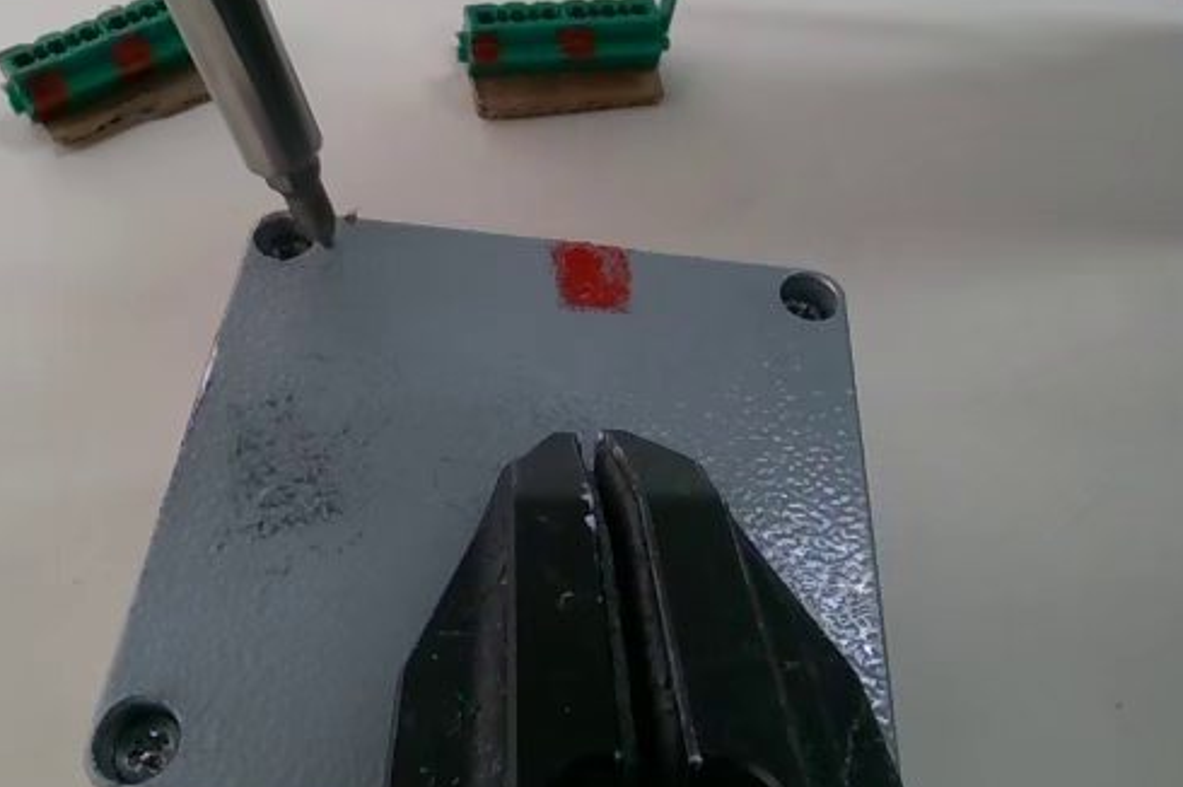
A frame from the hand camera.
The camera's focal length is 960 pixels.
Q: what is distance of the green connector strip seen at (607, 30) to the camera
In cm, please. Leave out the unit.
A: 19.3
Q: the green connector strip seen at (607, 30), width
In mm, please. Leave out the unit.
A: 14
